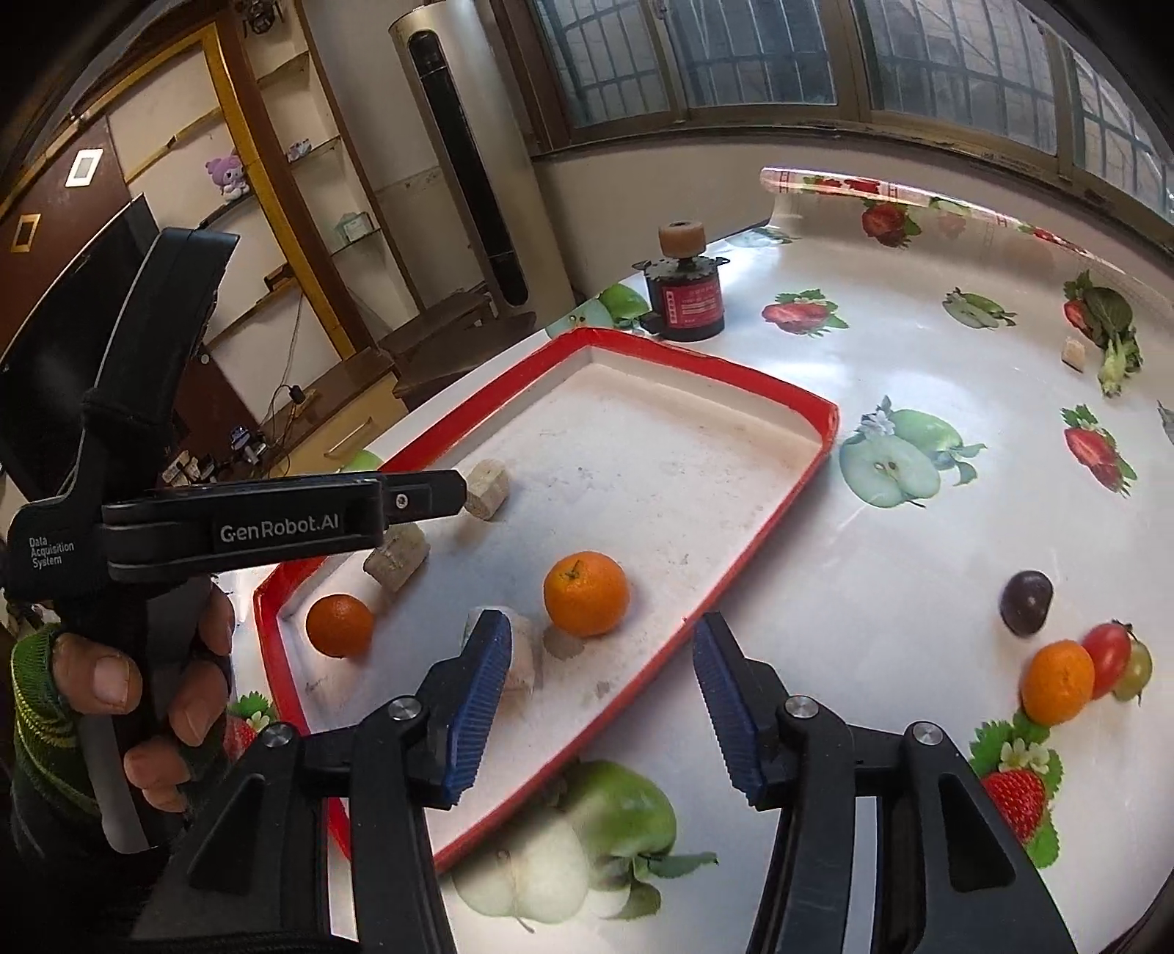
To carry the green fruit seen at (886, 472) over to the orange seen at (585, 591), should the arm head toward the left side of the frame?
yes

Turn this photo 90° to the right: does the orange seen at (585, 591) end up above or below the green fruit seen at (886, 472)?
above

